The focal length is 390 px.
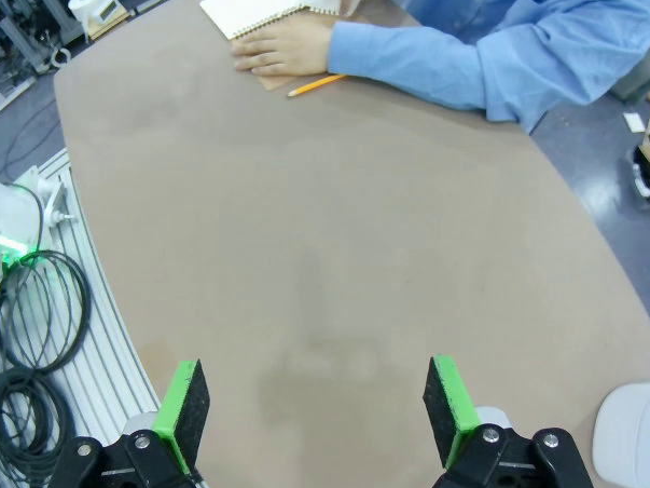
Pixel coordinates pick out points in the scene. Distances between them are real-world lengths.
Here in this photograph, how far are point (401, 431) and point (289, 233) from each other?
0.26 metres

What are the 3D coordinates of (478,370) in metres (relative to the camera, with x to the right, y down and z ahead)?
(0.174, 0.142, 0.405)

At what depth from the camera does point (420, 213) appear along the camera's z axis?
0.46 meters

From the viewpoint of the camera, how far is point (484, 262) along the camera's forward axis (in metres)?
0.44

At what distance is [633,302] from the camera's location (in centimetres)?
41.8

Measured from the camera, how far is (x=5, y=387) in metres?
0.50

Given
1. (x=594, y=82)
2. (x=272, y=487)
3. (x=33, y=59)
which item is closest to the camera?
(x=272, y=487)

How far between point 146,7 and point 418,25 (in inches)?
83.77

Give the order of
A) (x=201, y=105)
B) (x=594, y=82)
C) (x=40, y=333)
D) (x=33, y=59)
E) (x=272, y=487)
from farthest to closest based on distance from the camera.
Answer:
(x=33, y=59), (x=40, y=333), (x=201, y=105), (x=594, y=82), (x=272, y=487)

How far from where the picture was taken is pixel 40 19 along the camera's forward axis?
5.150 feet

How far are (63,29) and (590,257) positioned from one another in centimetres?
250.0

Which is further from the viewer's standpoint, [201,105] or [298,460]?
[201,105]

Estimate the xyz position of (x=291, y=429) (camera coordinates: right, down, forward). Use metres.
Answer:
(-0.036, 0.200, 0.392)

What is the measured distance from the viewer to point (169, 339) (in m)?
0.42

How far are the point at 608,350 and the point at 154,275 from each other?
588mm

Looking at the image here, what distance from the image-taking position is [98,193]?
0.49m

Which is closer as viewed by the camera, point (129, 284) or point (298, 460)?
point (298, 460)

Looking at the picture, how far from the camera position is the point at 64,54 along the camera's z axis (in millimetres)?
1814

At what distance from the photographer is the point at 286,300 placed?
436 mm

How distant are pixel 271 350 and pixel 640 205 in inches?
73.40

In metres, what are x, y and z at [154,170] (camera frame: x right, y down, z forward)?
(-0.231, -0.102, 0.494)

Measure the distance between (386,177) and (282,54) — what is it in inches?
9.43
